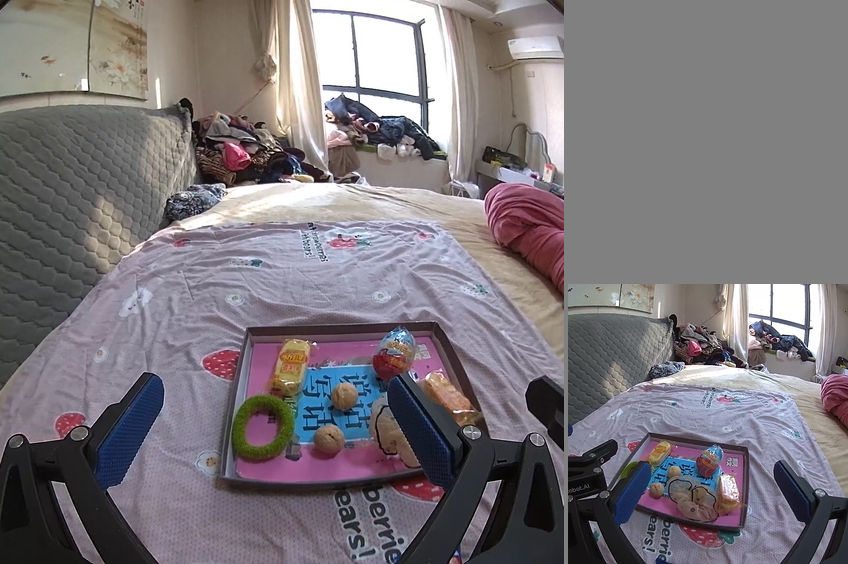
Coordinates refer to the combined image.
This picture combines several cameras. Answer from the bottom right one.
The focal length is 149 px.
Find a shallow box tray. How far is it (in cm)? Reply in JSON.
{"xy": [745, 482], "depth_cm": 31.9}
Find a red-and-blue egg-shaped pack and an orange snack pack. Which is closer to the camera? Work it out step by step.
Red-and-blue egg-shaped pack: pixel (709, 459), depth: about 33.3 cm
Orange snack pack: pixel (729, 489), depth: about 27.6 cm
Comparison: 27.6 < 33.3
Closer: orange snack pack
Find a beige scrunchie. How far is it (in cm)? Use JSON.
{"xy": [695, 501], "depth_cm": 24.9}
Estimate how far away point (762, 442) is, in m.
0.445
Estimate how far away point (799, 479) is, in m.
0.080
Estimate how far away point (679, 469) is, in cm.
32.8
